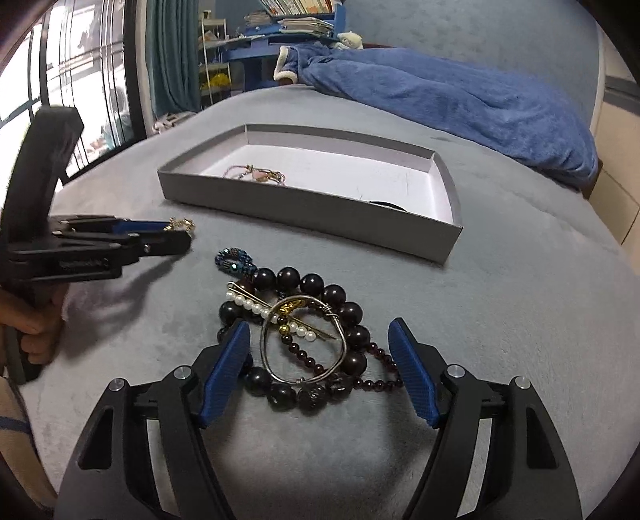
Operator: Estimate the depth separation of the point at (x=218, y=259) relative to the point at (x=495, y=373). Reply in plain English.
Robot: How much farther the point at (x=218, y=259) is than the point at (x=495, y=373) from the camera: 5.3cm.
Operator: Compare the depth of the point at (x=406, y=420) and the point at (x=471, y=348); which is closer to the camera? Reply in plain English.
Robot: Weighing the point at (x=406, y=420) against the point at (x=471, y=348) for camera distance, the nearer is the point at (x=406, y=420).
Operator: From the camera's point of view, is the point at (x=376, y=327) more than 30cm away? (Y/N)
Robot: N
